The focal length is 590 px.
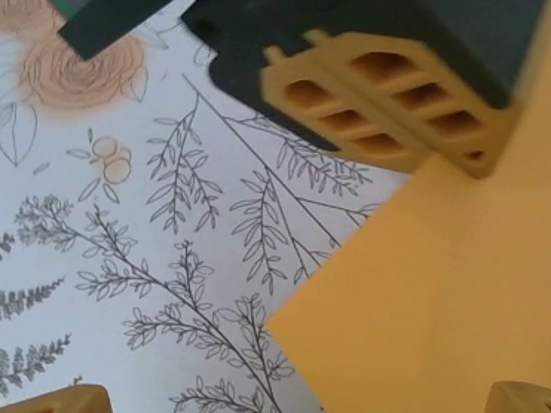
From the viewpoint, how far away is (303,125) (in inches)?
5.14

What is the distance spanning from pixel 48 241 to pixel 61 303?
2.2cm

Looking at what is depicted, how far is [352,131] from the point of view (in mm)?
129

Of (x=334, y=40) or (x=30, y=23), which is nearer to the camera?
(x=334, y=40)

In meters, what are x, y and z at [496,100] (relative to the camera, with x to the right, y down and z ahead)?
(0.040, -0.019, 0.105)

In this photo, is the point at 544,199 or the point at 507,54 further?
the point at 544,199

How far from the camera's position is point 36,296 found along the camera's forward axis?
17.8 cm

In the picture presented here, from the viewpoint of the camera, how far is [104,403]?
3.65 inches

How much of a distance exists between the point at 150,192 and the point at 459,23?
0.407 ft

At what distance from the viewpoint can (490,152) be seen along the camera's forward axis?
0.124 m

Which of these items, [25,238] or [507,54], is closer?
[507,54]

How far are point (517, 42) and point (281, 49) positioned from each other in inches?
1.70

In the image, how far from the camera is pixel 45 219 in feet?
0.619

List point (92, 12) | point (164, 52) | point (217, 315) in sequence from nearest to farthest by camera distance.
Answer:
point (92, 12)
point (217, 315)
point (164, 52)

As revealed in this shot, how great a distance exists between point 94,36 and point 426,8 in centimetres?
6.8

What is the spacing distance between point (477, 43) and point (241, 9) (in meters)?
0.041

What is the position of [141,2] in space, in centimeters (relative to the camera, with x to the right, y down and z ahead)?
(-2.4, -3.7, 10.6)

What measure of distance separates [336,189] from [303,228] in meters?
0.017

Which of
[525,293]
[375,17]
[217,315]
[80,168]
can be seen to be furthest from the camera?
[80,168]

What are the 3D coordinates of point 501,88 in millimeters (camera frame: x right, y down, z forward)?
(40, -21, 101)

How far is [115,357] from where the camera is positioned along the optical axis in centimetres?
16.9

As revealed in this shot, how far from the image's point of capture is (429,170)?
138 mm

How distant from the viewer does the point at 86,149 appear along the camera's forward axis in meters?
0.200
